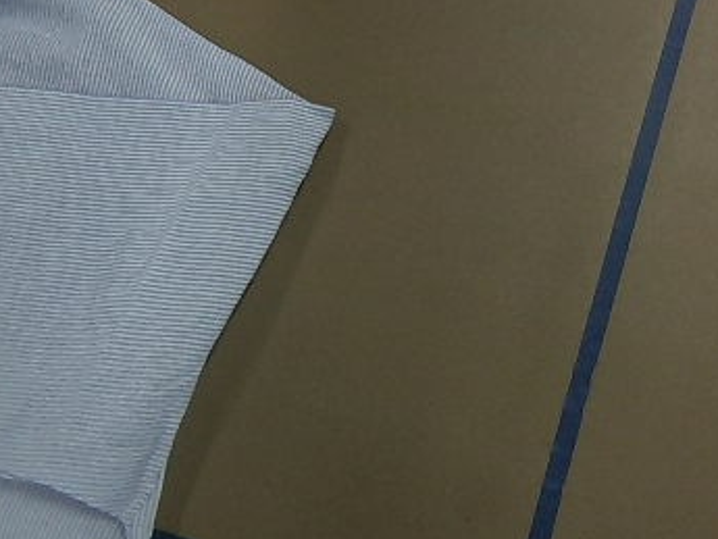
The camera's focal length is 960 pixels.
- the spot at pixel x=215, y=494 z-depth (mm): 460
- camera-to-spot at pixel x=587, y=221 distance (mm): 478
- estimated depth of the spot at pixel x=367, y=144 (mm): 498
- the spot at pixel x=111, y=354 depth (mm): 467
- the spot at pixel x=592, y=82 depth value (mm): 495
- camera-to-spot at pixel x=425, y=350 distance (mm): 469
